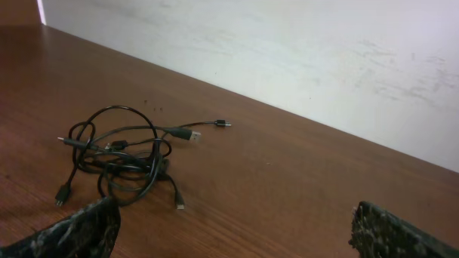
(1) How much further along its pointing direction must the tool tip go to reach the level of the small plug @ 64,191? [centimeters] Roughly is fine. Return JSON.
Solution: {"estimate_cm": 15}
(2) Is the small plug @ 64,191 located on the left relative to the gripper in this image? Return JSON.
Solution: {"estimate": true}
